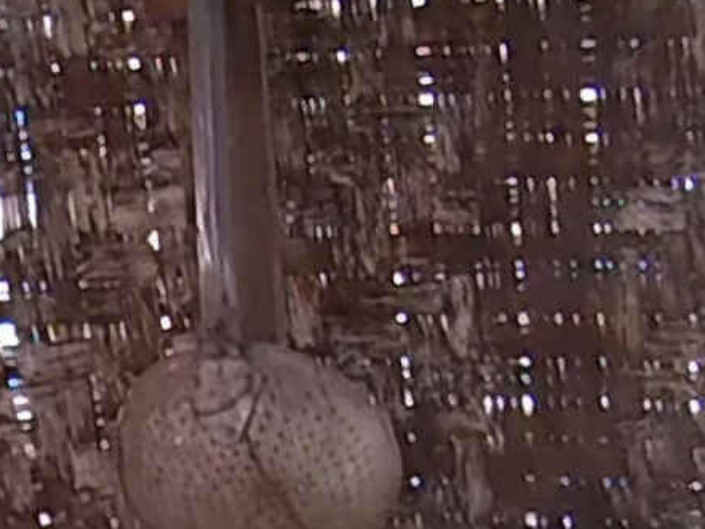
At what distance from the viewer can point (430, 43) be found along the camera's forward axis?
81.1 cm

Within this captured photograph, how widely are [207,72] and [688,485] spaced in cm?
50.3

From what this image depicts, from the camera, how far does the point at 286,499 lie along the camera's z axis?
67.4 cm

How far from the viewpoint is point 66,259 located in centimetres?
85.4

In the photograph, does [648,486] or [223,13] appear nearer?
[223,13]

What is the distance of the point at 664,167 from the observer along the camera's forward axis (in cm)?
81.3

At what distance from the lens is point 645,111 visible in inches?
31.80

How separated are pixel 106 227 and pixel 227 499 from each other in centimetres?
27.1

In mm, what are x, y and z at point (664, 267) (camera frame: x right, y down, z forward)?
(235, 2, 826)

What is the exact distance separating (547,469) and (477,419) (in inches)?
2.71

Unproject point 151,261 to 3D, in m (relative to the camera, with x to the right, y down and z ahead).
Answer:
(-0.160, -0.003, 0.853)

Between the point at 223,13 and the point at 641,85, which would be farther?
the point at 641,85

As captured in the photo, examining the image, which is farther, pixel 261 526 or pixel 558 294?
pixel 558 294

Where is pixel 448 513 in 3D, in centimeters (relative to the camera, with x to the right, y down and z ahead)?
(7.8, 20.4, 89.7)

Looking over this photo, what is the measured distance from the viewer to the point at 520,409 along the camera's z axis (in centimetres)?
86.9

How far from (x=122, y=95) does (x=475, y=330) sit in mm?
332

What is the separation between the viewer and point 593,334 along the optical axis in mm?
849

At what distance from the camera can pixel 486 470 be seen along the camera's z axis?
88.5cm

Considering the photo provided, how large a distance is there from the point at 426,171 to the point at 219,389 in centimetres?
26.5

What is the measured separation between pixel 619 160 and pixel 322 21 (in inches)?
9.71

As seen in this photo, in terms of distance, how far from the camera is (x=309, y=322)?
2.837 feet
